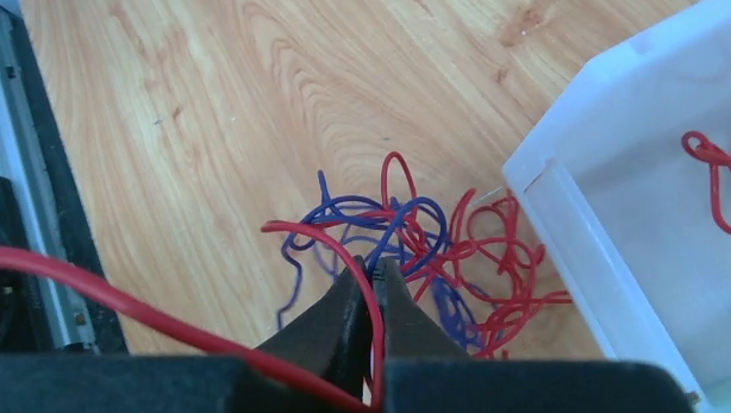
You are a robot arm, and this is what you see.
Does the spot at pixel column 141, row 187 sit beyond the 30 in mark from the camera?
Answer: No.
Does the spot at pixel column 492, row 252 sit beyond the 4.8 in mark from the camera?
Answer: Yes.
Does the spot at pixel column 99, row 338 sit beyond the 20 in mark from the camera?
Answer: No.
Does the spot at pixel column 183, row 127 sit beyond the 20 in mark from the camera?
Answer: No.
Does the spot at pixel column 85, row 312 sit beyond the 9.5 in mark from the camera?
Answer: Yes.
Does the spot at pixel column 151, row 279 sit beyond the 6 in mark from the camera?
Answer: Yes.
